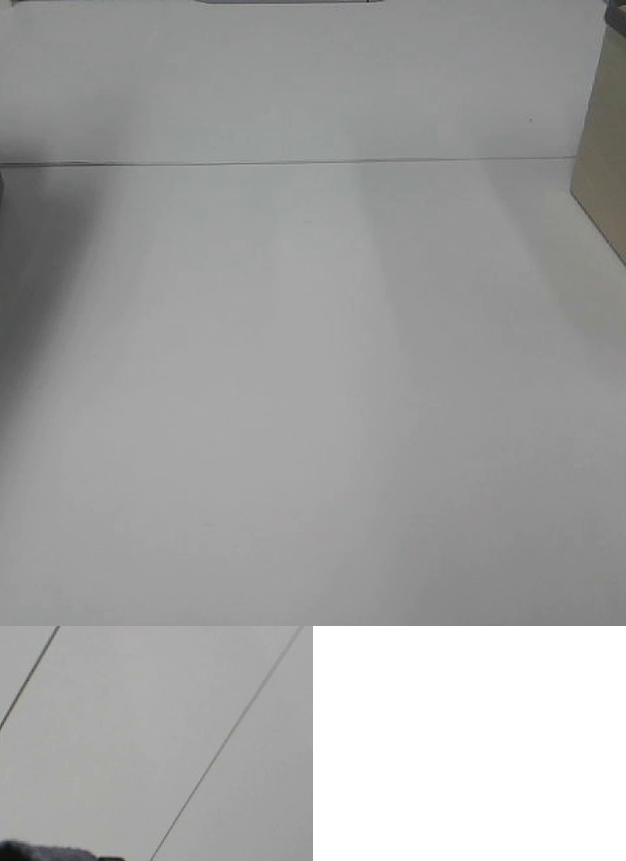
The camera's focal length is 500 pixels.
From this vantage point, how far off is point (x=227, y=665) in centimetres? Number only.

98.5

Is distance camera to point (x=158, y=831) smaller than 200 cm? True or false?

true

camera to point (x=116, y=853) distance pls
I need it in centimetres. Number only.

101.9

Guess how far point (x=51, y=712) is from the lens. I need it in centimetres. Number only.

89.6

